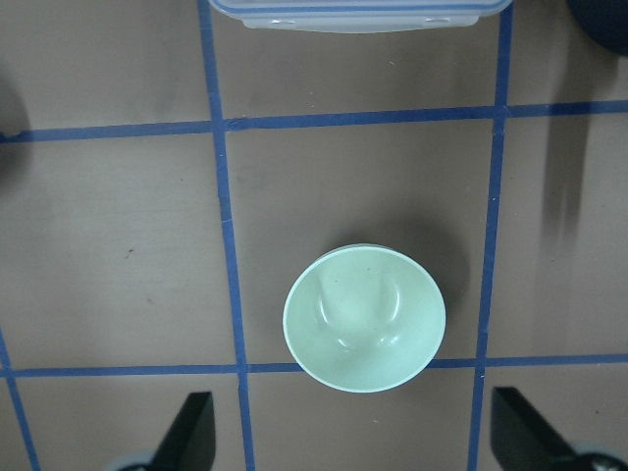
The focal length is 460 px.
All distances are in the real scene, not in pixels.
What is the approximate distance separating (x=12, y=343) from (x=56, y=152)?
0.688ft

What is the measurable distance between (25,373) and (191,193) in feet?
0.890

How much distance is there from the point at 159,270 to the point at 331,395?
0.213 meters

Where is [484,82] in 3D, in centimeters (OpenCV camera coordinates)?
(13.7, -12.5, 37.2)

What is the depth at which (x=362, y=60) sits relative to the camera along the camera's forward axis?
37.0 cm

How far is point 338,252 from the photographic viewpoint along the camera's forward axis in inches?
14.07

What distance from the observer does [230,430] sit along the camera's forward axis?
0.486 metres

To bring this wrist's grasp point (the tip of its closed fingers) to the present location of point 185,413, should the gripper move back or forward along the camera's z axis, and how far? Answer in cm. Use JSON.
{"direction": "back", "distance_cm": 3.1}

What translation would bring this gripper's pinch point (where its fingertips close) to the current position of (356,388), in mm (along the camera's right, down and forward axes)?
(24, 77, 242)

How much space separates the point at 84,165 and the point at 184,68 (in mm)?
126

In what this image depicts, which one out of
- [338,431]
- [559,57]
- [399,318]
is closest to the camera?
[559,57]

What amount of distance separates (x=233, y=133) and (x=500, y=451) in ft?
1.056

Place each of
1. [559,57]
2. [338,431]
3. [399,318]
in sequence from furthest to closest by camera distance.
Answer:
[338,431] > [399,318] > [559,57]

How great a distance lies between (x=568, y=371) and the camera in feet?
1.477

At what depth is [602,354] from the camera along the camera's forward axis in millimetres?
443

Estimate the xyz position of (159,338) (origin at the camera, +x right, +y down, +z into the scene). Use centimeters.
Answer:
(-15.6, 10.2, 45.4)

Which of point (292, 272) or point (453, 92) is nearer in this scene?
point (453, 92)

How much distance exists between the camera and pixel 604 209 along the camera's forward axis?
0.399 metres

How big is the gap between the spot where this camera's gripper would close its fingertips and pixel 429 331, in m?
0.248

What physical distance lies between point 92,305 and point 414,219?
320mm

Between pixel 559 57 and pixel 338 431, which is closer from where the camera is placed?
pixel 559 57

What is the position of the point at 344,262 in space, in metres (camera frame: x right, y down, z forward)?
(0.026, 0.025, 0.416)

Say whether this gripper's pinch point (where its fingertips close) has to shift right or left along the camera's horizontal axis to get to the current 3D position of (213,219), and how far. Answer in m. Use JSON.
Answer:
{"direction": "left", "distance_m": 0.105}

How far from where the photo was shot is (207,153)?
1.302 ft

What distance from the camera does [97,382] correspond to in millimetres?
473

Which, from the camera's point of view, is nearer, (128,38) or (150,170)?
(128,38)

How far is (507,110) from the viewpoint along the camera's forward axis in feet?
1.239
